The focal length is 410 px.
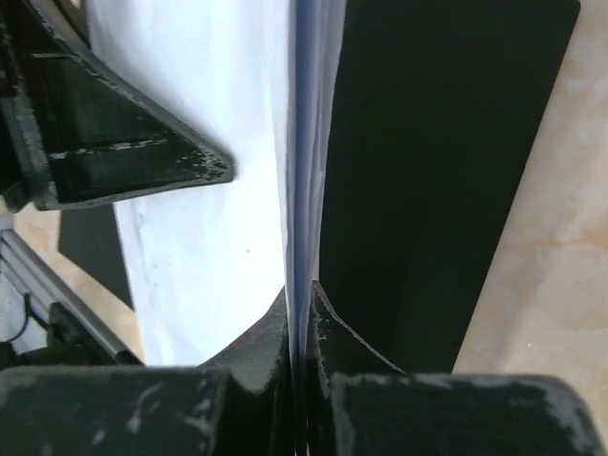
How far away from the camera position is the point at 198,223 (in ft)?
0.650

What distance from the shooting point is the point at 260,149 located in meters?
0.172

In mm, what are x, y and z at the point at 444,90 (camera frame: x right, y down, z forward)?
(76, -74, 220)

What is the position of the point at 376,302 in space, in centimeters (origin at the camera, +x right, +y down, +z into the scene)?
(4.5, 4.6, 25.4)

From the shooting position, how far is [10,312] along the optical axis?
65.5 centimetres

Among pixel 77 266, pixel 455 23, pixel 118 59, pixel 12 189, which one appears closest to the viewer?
pixel 12 189

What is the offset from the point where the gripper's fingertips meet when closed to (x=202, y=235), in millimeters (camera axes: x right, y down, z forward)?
(-48, -18, 49)

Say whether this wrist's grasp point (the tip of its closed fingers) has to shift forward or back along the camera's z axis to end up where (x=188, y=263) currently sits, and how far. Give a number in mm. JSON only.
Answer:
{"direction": "forward", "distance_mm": 57}

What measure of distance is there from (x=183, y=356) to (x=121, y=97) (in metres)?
0.134

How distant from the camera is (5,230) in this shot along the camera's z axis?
0.658 metres

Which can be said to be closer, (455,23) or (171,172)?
(171,172)

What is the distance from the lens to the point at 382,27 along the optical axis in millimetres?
239

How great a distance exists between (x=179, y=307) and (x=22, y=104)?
0.373ft

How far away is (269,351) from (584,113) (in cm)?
18.4

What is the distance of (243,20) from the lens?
0.156 meters

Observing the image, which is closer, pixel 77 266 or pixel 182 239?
pixel 182 239

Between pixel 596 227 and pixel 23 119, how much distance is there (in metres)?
0.247

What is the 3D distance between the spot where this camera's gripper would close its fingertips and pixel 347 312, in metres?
0.127

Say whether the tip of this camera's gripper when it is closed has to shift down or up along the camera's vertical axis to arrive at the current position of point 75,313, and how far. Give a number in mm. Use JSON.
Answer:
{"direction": "down", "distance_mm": 85}

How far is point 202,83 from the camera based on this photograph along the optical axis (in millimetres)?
176

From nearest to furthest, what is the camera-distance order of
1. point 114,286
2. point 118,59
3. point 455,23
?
point 118,59, point 455,23, point 114,286

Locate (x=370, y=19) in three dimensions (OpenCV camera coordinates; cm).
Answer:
(4.0, -12.4, 24.3)

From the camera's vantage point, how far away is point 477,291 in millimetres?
217

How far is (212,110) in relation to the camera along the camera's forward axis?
17.9cm

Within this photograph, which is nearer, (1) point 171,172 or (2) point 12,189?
(2) point 12,189

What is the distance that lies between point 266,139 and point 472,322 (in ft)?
0.482

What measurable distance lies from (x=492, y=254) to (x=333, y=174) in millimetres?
108
